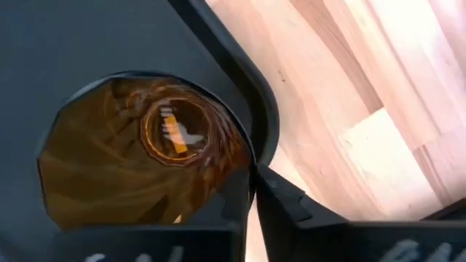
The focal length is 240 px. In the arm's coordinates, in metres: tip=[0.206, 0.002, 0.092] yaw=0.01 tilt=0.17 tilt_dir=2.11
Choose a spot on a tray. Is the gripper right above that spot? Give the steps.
Tray: pixel (65, 50)
Spot straight below the gripper: (253, 130)
Error right in the picture ≈ -0.161 m
Error up in the picture ≈ 0.068 m
Picture right, in the arm's axes = (cos(yaw), sin(yaw)) = (cos(0.01), sin(0.01)) = (1.000, 0.010)
Picture up, in the arm's axes = (-sin(yaw), cos(yaw)) = (-0.010, 1.000)
Move = error right × picture right + error up × picture up = -0.161 × (1.000, 0.010) + 0.068 × (-0.010, 1.000) = (-0.162, 0.066) m
New position = tip + move = (0.206, 0.002) + (-0.162, 0.066) = (0.044, 0.068) m
Length of the move = √((-0.162)² + 0.066²) = 0.175 m
Lined up (within 0.02 m)? 0.175 ≥ 0.02, so no
